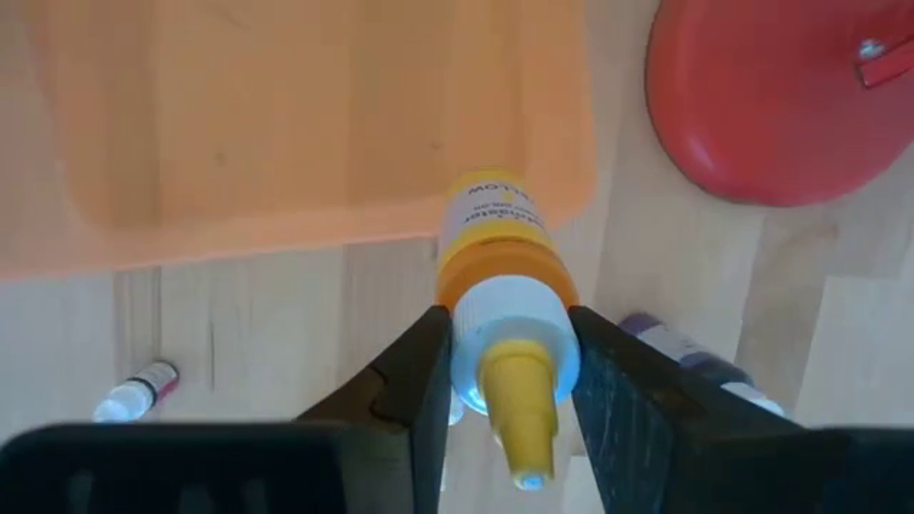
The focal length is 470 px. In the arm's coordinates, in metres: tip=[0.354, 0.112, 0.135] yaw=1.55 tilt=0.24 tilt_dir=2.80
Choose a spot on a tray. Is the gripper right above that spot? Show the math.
Tray: at (286, 129)
Where the gripper would land: (502, 335)
Offset right in the image ≈ -0.085 m
Offset up in the image ≈ 0.066 m
Image right, in the arm's axes = (cos(yaw), sin(yaw)) = (cos(1.55), sin(1.55)) = (0.021, 1.000)
Image up, in the arm's axes = (-sin(yaw), cos(yaw)) = (-1.000, 0.021)
Move = offset right · image right + offset up · image up = -0.085 · (0.021, 1.000) + 0.066 · (-1.000, 0.021) = (-0.068, -0.084) m
Target = tip + move = (0.354, 0.112) + (-0.068, -0.084) = (0.286, 0.028) m
Length of the move = √((-0.068)² + (-0.084)²) = 0.108 m
Lined up (within 0.02 m)? 0.108 ≥ 0.02, so no
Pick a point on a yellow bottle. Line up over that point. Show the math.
Yellow bottle: at (497, 227)
Where the gripper would land: (502, 335)
Offset right in the image ≈ 0.003 m
Offset up in the image ≈ 0.024 m
Image right, in the arm's axes = (cos(yaw), sin(yaw)) = (cos(1.55), sin(1.55)) = (0.021, 1.000)
Image up, in the arm's axes = (-sin(yaw), cos(yaw)) = (-1.000, 0.021)
Move = offset right · image right + offset up · image up = 0.003 · (0.021, 1.000) + 0.024 · (-1.000, 0.021) = (-0.024, 0.004) m
Target = tip + move = (0.354, 0.112) + (-0.024, 0.004) = (0.330, 0.116) m
Length of the move = √((-0.024)² + 0.004²) = 0.024 m
Already lined up (within 0.02 m)? 0.024 ≥ 0.02, so no
